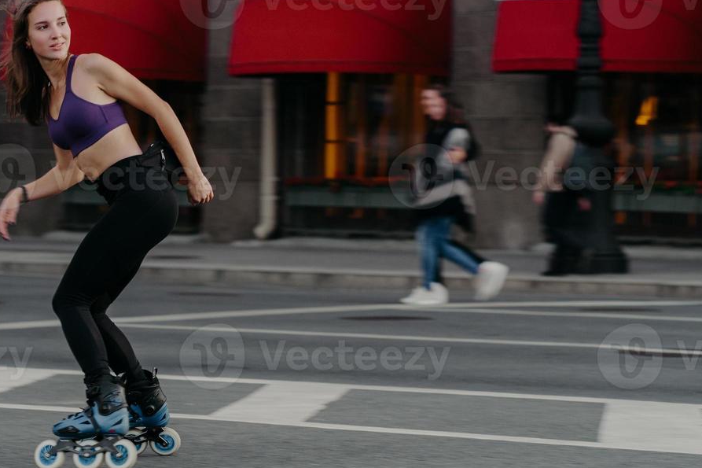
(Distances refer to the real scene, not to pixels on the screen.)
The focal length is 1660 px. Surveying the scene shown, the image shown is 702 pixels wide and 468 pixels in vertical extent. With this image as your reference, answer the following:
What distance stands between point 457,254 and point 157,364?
485cm

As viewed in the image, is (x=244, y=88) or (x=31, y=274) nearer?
(x=31, y=274)

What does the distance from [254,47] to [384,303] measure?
649 centimetres

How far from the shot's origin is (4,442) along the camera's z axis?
7.06m

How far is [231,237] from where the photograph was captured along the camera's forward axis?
22764 mm

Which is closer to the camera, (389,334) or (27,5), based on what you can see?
(27,5)

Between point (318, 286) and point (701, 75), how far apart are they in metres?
5.79

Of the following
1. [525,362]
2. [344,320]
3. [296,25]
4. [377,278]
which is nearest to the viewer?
[525,362]

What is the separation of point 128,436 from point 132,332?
16.9 ft

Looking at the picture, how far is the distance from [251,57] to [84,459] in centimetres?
1436

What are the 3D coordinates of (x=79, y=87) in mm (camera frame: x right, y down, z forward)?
(-1032, -556, 6254)

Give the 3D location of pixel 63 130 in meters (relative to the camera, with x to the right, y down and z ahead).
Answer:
(-1.10, -0.39, 6.28)

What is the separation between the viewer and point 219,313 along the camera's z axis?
13.3 metres

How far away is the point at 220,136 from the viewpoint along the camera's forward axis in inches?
897

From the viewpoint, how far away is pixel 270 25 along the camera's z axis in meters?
20.2

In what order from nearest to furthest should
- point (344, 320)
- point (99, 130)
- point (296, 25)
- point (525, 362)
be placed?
point (99, 130), point (525, 362), point (344, 320), point (296, 25)

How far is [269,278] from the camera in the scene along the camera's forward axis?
1740 centimetres

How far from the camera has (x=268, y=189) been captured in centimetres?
2240

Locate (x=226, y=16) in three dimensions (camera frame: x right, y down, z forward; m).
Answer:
(-1.69, -2.97, 22.48)

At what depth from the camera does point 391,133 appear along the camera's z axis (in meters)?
21.9

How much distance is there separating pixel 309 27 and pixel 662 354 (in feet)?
33.5

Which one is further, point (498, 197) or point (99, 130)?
point (498, 197)

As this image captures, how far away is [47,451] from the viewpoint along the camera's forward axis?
6334mm
